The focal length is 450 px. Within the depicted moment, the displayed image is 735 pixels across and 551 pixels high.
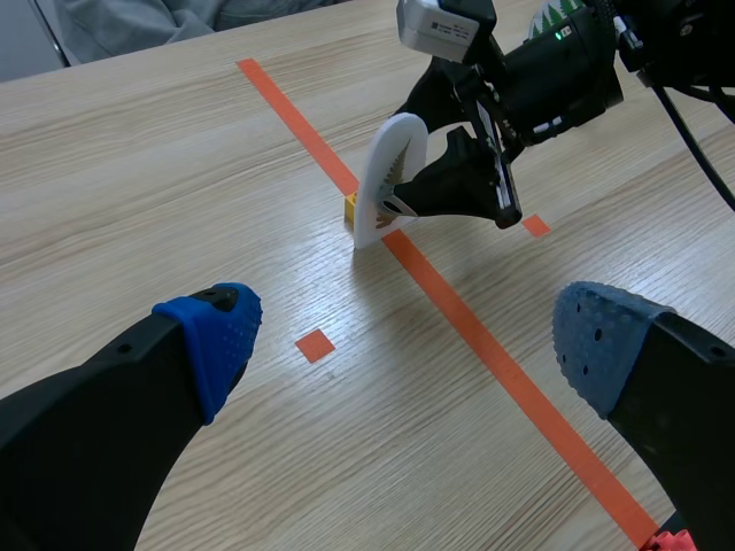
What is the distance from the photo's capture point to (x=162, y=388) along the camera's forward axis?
0.271 ft

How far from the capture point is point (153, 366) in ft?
0.26

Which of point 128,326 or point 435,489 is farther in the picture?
point 128,326

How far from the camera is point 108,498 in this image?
7.1cm

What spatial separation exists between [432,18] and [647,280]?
0.856ft

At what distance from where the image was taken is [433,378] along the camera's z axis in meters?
0.30

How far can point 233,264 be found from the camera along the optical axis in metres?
0.34

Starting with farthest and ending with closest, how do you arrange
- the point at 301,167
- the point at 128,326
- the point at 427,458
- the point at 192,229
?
1. the point at 301,167
2. the point at 192,229
3. the point at 128,326
4. the point at 427,458

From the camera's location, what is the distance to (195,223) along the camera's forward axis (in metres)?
0.35

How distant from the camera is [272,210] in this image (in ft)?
1.20

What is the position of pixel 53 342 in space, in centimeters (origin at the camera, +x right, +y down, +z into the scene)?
(-20.9, 3.8, 29.4)

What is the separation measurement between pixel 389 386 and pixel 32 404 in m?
0.25

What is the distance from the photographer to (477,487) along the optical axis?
0.875 ft

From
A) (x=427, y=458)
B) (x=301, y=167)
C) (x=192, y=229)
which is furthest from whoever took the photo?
(x=301, y=167)

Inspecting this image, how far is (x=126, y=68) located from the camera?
0.45 m

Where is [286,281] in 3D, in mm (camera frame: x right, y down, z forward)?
(-62, -2, 332)

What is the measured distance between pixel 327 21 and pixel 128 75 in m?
0.23

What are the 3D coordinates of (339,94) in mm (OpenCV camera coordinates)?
(-32, -191, 451)

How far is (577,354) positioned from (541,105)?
20.9 cm

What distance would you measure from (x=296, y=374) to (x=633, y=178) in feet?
1.17

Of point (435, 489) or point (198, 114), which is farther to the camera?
point (198, 114)

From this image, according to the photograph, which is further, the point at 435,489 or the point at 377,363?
the point at 377,363

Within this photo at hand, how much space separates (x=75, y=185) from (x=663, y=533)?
0.48 metres
